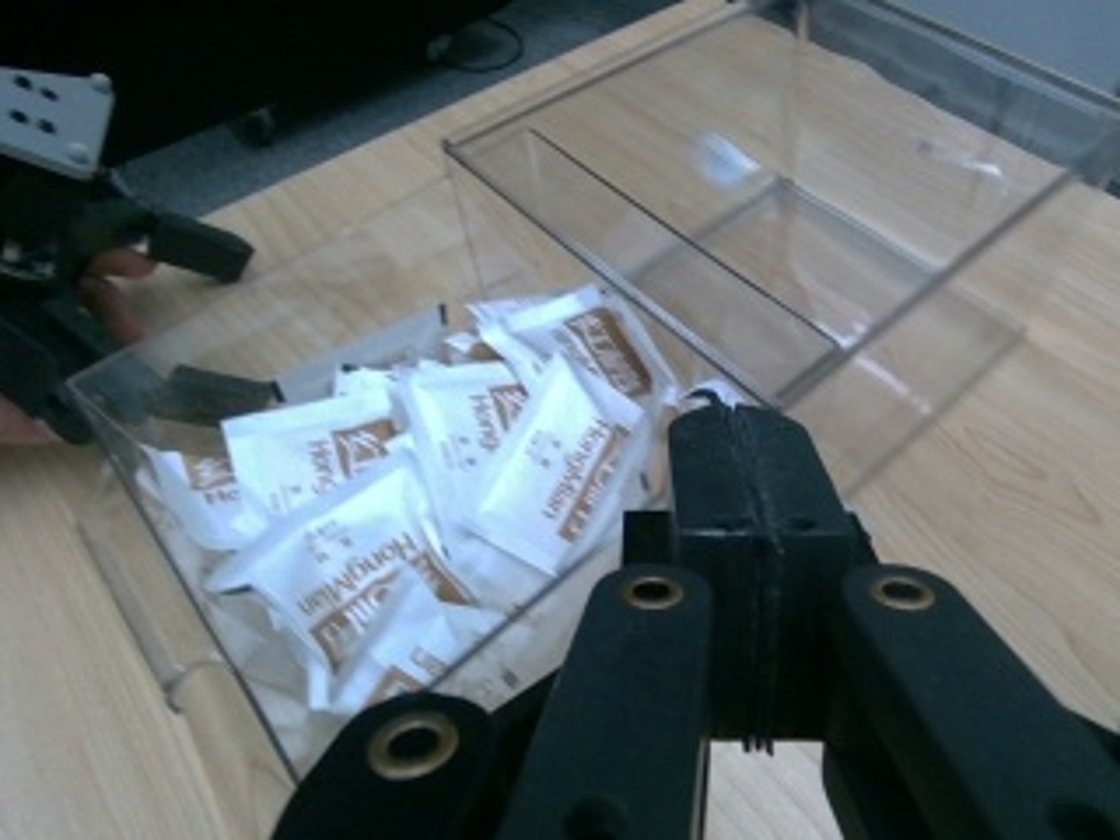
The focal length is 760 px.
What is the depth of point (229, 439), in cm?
23.4
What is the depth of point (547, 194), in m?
0.274
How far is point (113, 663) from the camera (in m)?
0.266
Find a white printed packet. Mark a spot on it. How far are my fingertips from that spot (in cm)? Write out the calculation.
Where the fingertips would meet: pixel (723, 463), depth ≈ 11.2 cm
White printed packet: pixel (568, 453), depth ≈ 24.5 cm
Forward = object depth − fingertip depth = 24.5 − 11.2 = 13.3 cm
Right of the fingertips ≈ -3.9 cm
Down from the fingertips ≈ 0.4 cm
Total distance = √(forward² + right² + down²) = √(13.3² + (-3.9)² + 0.4²) = 13.9 cm
